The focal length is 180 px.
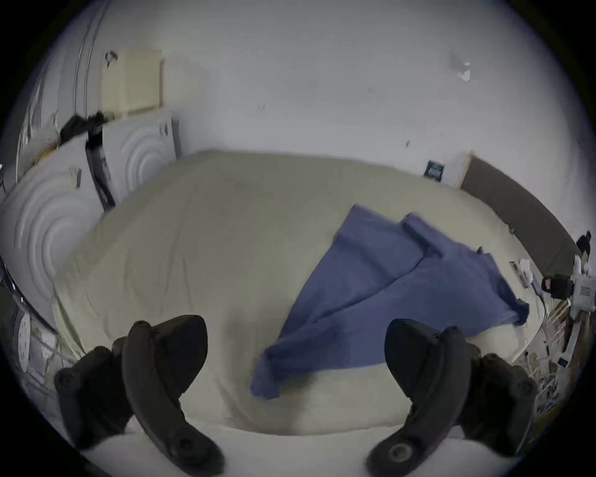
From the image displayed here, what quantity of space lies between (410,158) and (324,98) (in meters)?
0.713

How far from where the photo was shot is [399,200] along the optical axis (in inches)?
22.43

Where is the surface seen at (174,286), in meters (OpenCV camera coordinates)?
(-0.216, 0.083, 0.252)

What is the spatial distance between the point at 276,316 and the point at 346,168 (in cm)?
78.0

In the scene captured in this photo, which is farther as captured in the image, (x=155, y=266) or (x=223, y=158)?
(x=223, y=158)

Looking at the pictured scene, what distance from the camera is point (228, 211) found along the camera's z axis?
427 mm

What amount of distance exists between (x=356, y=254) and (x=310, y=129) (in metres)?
0.924

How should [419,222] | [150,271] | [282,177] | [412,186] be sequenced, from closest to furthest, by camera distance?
1. [150,271]
2. [419,222]
3. [282,177]
4. [412,186]

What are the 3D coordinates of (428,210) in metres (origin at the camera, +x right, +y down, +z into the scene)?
(0.500, -0.111, 0.549)

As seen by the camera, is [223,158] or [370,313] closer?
[370,313]

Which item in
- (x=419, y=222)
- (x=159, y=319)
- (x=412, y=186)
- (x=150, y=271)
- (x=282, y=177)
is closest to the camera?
(x=159, y=319)

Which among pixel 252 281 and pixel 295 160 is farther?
pixel 295 160

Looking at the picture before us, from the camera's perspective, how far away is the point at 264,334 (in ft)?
0.715

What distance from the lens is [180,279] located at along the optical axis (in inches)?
10.44

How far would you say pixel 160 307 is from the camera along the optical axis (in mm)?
218

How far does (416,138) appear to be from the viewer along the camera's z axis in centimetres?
89.6

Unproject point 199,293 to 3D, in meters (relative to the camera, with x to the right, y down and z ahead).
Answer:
(-0.162, 0.089, 0.252)

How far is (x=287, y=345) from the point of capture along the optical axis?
199 mm

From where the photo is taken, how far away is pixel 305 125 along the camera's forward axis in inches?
36.52

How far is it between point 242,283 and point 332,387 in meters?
0.207

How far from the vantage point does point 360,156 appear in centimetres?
102.3

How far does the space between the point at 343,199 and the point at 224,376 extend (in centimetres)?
51.6

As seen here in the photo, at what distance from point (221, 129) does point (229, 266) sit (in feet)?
3.505
